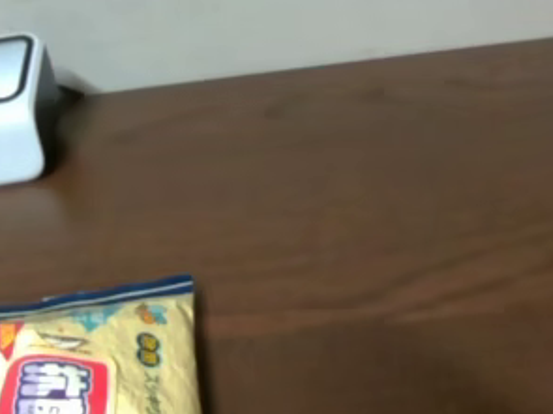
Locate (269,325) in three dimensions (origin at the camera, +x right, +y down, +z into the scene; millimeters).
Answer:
(-4, 63, 334)

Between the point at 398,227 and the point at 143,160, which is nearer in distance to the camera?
the point at 398,227

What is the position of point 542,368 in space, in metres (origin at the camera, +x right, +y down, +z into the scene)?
(0.125, 0.075, 0.294)

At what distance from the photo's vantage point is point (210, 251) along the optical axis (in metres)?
0.391

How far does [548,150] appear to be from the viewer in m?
0.443

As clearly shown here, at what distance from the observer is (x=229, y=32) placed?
22.93 inches

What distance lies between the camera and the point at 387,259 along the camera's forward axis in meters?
0.368

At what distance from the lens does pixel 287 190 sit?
0.437 meters

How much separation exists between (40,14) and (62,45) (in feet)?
0.119

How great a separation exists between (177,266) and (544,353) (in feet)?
0.690

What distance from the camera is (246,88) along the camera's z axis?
1.932 feet

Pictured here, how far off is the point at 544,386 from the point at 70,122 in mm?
457

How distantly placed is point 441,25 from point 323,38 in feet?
0.382

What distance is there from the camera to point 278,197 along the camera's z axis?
17.01 inches

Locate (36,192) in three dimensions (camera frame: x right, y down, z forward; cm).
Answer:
(-19.0, -1.2, 47.7)

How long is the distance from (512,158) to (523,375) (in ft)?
0.636

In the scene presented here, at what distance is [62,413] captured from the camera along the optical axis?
238 millimetres

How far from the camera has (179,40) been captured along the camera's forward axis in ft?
1.918

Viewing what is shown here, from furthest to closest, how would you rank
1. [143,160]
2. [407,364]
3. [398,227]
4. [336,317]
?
[143,160]
[398,227]
[336,317]
[407,364]

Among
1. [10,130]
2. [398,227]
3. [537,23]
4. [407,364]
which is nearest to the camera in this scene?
[407,364]

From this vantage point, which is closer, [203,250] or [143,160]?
[203,250]

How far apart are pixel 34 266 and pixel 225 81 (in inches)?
11.37

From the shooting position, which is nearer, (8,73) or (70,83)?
(8,73)
